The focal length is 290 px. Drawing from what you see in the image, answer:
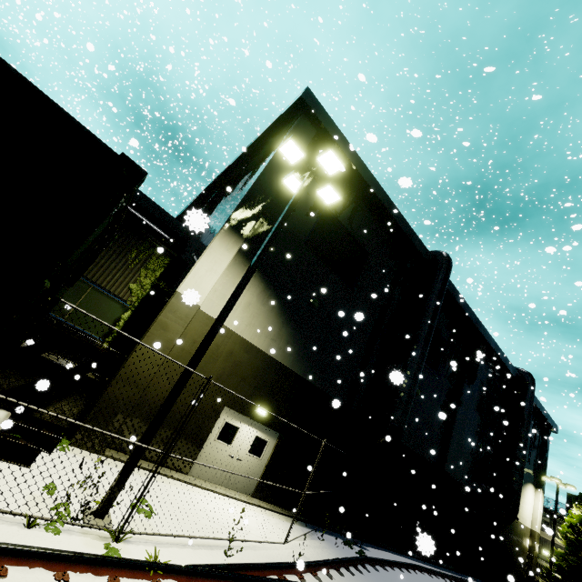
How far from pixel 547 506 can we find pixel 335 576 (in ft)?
130

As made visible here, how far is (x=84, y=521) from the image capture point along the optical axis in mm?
5215

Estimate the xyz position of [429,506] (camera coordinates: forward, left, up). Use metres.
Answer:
(18.12, -8.64, -13.40)

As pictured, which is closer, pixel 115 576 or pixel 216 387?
pixel 115 576

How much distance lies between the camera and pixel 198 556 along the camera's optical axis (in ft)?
19.1

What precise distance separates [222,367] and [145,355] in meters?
2.88

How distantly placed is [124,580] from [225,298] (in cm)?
803

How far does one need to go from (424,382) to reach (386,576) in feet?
36.3

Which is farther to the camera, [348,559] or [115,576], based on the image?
[348,559]

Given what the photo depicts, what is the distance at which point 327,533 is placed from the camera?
40.8 ft

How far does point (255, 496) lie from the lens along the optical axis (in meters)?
11.5

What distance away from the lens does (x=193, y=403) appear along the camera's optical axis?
22.2 feet

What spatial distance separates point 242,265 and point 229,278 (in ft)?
2.53

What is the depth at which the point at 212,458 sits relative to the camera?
1068cm

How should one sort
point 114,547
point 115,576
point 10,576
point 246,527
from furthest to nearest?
point 246,527 → point 114,547 → point 115,576 → point 10,576

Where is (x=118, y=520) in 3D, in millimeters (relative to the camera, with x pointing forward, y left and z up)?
(5828, 3451, -4599)

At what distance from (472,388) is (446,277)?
36.6 ft

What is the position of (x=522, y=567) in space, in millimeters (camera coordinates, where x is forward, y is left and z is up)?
(26500, -21076, -25216)

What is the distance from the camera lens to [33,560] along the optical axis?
12.0ft

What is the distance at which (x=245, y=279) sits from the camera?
752 cm

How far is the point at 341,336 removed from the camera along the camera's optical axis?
48.4ft

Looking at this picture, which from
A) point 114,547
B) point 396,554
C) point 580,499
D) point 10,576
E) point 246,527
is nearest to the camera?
point 10,576

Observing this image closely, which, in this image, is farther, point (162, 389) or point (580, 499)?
point (580, 499)
